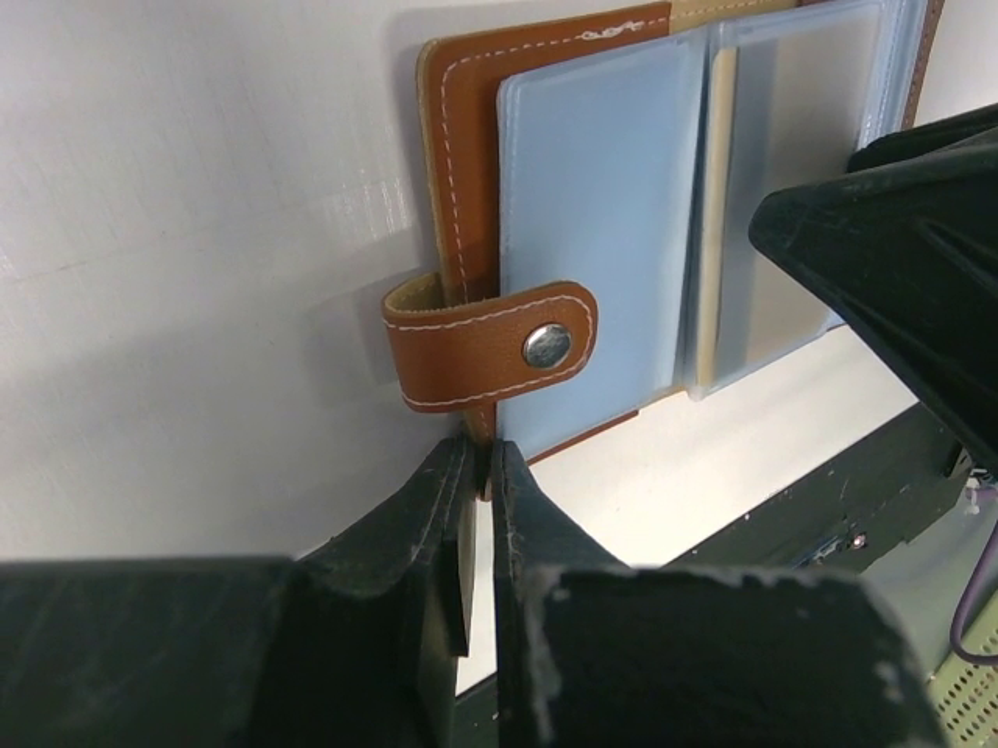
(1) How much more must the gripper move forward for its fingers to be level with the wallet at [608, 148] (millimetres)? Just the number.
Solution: 29
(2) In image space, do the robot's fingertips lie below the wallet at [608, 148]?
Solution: yes
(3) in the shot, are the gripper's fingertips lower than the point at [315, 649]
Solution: no
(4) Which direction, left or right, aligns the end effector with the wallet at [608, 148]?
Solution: right
